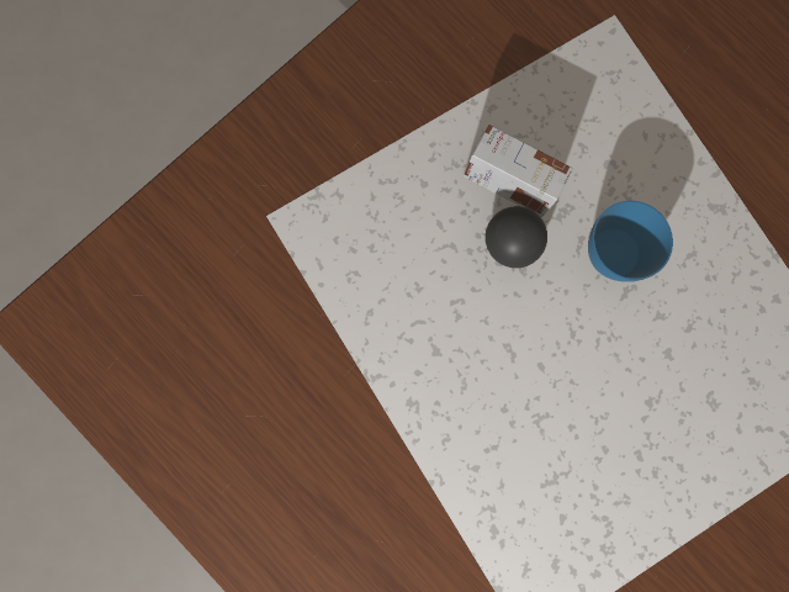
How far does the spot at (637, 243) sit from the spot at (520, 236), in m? 0.132
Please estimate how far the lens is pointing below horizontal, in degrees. 80
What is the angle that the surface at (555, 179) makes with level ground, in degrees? 0
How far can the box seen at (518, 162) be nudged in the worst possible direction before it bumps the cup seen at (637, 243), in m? 0.040
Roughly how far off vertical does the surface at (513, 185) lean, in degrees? 0
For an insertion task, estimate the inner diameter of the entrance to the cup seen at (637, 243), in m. 0.069
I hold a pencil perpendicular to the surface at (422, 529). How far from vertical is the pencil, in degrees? 0
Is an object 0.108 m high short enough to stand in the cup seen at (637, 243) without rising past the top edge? Nope.
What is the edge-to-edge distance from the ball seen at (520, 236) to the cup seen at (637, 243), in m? 0.037
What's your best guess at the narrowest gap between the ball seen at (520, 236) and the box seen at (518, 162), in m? 0.009
